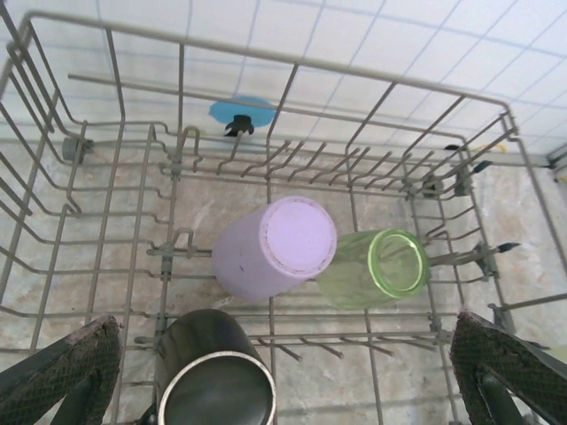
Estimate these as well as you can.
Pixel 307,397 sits 0.37 metres from the camera.
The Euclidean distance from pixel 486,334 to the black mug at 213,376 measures 0.19 metres.
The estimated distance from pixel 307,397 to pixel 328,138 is 0.36 metres.
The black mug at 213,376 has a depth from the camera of 0.23 metres.
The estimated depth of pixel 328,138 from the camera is 0.54 metres.
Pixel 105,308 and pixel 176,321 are 0.09 metres apart.
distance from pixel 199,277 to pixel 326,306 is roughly 0.15 metres
